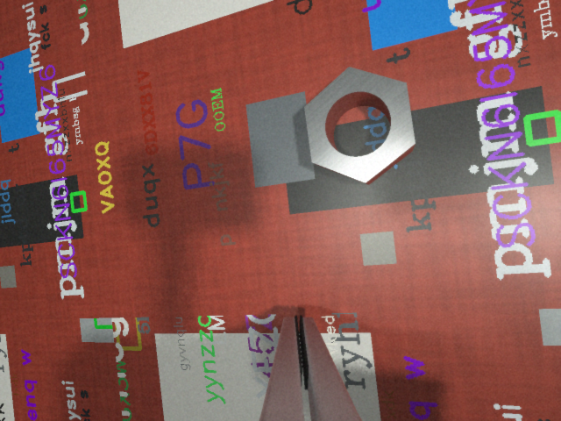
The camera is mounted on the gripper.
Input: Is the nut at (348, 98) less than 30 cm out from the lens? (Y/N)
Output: Y.
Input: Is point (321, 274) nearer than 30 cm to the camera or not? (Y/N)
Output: Y.
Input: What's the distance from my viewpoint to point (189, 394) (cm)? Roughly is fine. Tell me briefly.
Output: Close to 18 cm.
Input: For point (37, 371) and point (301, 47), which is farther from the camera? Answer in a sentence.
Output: Point (37, 371) sits farther back.
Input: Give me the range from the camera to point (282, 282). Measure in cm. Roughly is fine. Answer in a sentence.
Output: It's 16 cm away.
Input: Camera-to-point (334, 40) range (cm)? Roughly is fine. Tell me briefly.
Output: About 15 cm from the camera.
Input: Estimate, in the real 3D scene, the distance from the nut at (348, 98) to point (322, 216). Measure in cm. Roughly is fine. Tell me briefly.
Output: 5 cm or so.
